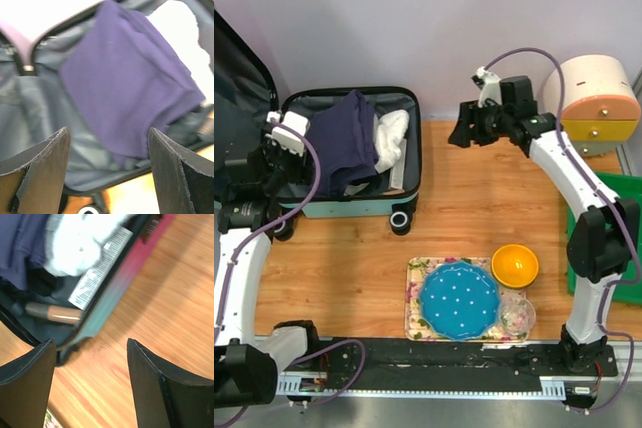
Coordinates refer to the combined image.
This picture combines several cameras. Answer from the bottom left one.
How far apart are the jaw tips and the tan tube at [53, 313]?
around 23.2 centimetres

